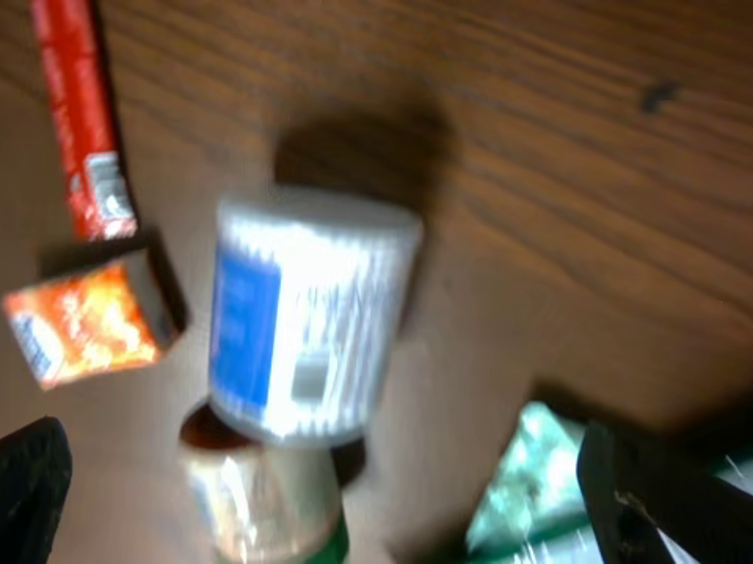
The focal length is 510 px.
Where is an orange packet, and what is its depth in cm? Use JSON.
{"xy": [90, 320], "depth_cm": 24.1}
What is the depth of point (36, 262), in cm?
27.5
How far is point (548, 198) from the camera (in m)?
0.220
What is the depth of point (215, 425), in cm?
22.9
